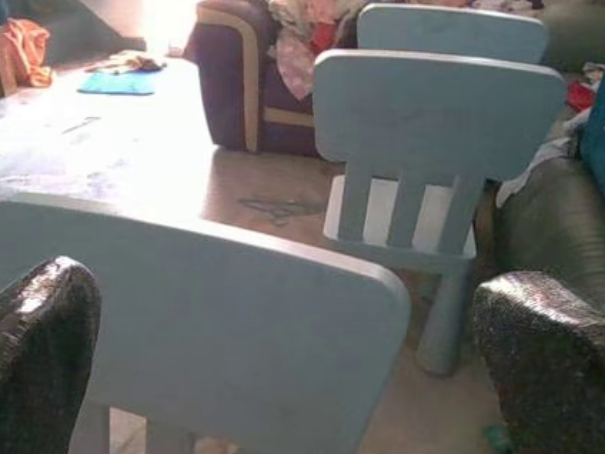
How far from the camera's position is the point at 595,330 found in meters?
0.077

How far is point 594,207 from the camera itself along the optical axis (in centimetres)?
95.4

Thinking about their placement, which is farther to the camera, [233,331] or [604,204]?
[604,204]

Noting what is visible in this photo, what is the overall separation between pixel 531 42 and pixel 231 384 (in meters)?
1.008

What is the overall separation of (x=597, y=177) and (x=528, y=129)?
0.158 meters

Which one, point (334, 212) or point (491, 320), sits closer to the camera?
point (491, 320)

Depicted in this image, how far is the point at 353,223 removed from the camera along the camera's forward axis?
1.102m

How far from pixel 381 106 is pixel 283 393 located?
23.32 inches

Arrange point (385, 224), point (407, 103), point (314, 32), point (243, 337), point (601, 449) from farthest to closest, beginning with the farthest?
point (314, 32), point (385, 224), point (407, 103), point (243, 337), point (601, 449)

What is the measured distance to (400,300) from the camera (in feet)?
1.413

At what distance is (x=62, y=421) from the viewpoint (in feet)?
0.267

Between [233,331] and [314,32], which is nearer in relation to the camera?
[233,331]

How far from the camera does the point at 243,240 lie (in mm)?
446

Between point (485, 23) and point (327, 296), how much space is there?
955mm

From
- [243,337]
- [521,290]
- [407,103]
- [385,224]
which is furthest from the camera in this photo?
[385,224]

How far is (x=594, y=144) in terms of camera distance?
1036 mm

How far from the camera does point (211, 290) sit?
45.8 cm

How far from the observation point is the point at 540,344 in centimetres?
8.4

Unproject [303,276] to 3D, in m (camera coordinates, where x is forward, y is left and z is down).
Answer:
(0.438, 0.000, 0.037)

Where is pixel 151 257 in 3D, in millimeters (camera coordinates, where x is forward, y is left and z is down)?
(461, 123, 24)

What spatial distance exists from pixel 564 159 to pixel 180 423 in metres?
0.914

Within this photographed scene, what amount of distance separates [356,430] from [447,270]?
0.700 m

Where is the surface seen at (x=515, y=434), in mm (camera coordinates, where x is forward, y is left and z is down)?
(93, -33, 33)
